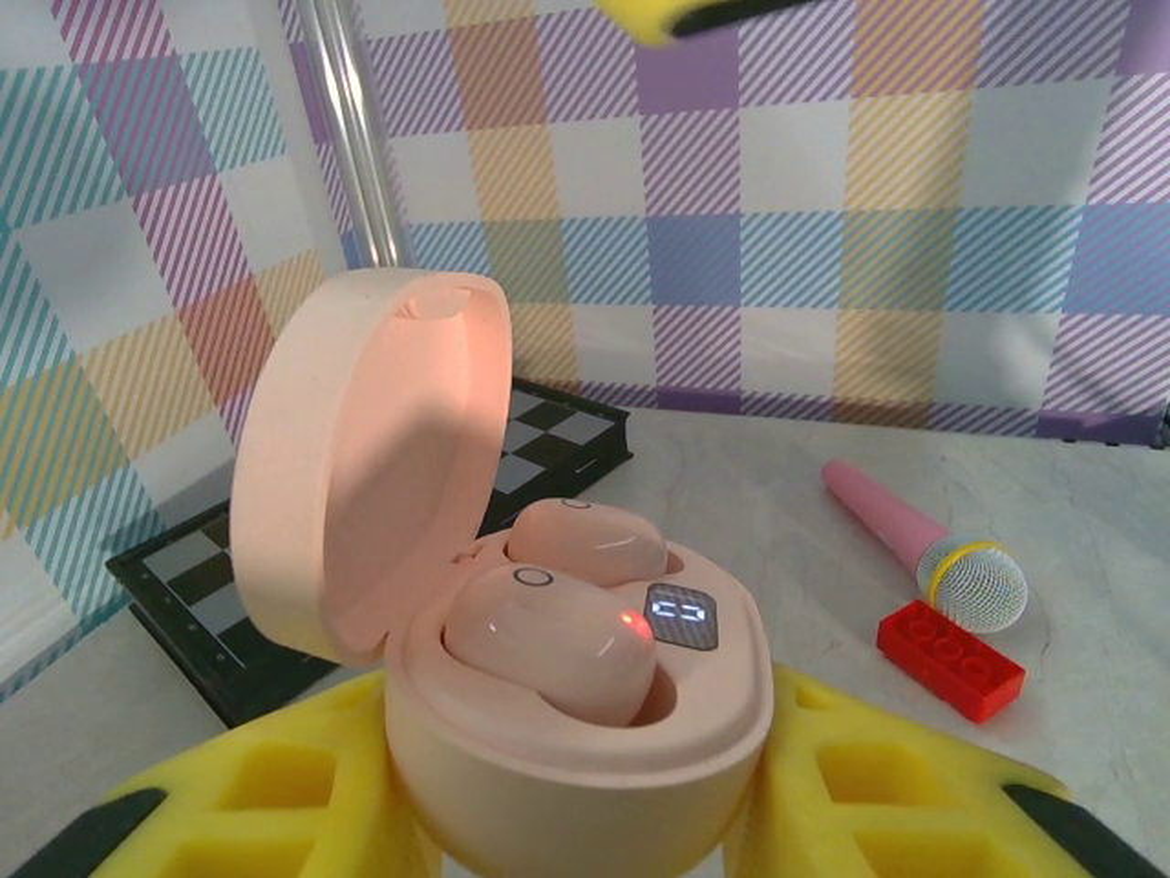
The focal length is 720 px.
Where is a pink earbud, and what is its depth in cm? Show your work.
Position in the image: (538, 630)
Edges: (461, 590), (650, 683)
Apparent size = sqrt((650 - 461)^2 + (683 - 590)^2) = 211 px
Physical size: about 2.0 cm
Distance from the camera = focal length * physical size / apparent size = 720 * 2.0 / 211 = 6.8 cm
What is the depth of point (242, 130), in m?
0.617
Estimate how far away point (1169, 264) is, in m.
0.545
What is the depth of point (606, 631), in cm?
6.5
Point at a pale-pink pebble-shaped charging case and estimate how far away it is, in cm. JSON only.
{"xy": [578, 803], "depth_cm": 5.7}
